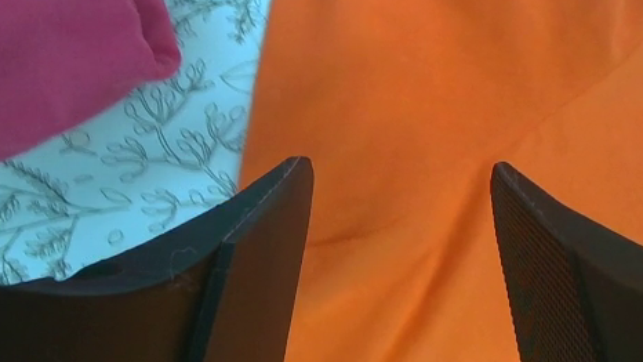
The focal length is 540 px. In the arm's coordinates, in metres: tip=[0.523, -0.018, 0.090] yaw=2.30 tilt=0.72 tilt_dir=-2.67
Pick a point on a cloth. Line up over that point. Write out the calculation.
Cloth: at (469, 21)
Going straight down, the gripper lands at: (361, 118)
Offset right in the image: about 0.043 m
Offset up in the image: about 0.038 m
Image right, in the arm's axes = (cos(yaw), sin(yaw)) = (cos(2.30), sin(2.30)) = (-0.666, 0.746)
Image up, in the arm's axes = (-sin(yaw), cos(yaw)) = (-0.746, -0.666)
Move = offset right * image right + offset up * image up = 0.043 * (-0.666, 0.746) + 0.038 * (-0.746, -0.666) = (-0.057, 0.007) m
Target = tip + move = (0.523, -0.018) + (-0.057, 0.007) = (0.466, -0.011) m
Distance to move = sqrt((-0.057)^2 + 0.007^2) = 0.057 m
Lined up already (within 0.02 m)? 0.057 >= 0.02, so no
